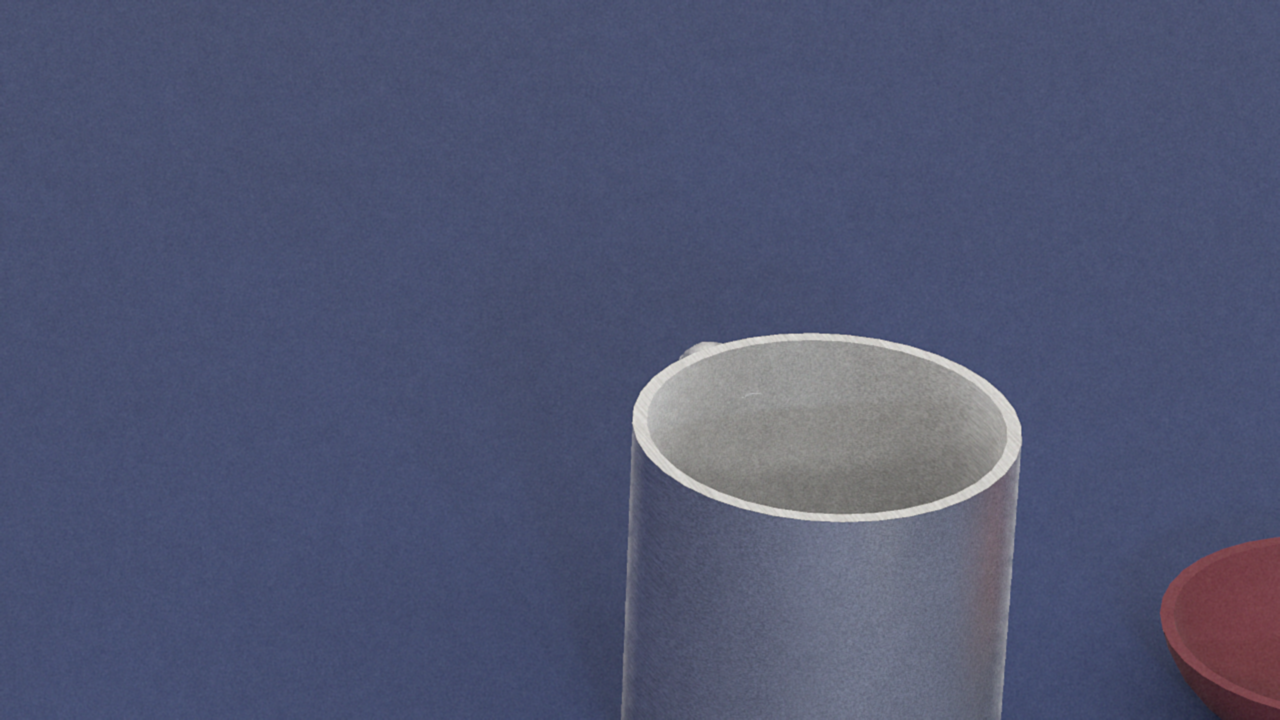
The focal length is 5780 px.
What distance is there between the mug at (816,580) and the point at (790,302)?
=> 0.3 m.
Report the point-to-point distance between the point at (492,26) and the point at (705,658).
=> 0.4 m.
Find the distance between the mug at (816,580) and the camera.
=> 1.2 m.
